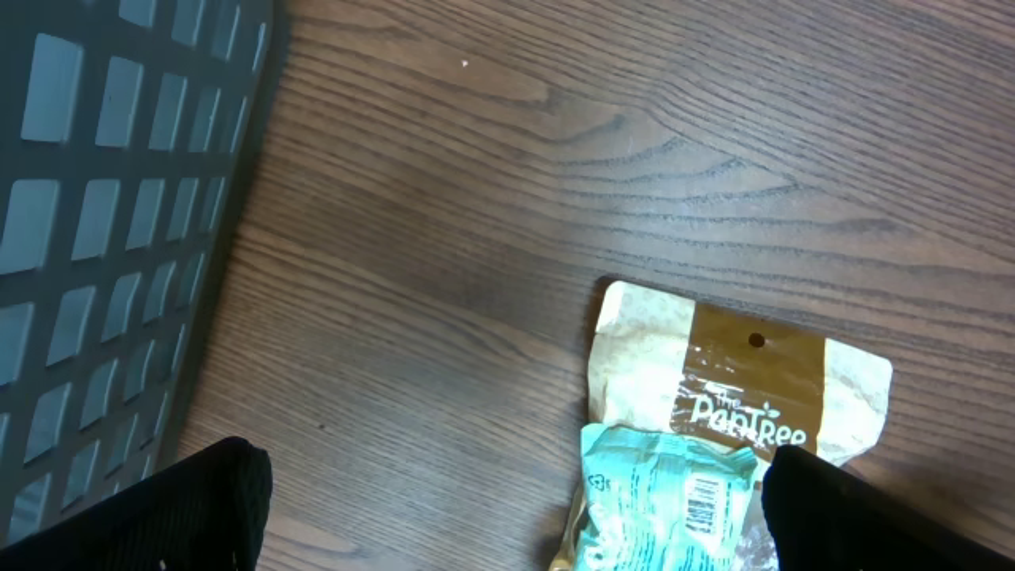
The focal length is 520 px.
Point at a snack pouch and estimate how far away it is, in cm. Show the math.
Location: (668, 489)
Endpoints: (586, 497), (746, 504)
Size in the image = √((746 - 586)² + (504 - 497)²) = 160 px
Actual size ≈ 7.3 cm
Distance = focal length × actual size / size in the image = 520 × 7.3 / 160 = 23.7 cm
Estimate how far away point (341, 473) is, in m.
0.30
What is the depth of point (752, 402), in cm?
24.0
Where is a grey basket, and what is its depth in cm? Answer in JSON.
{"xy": [135, 94], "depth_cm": 15.2}
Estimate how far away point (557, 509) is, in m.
0.29
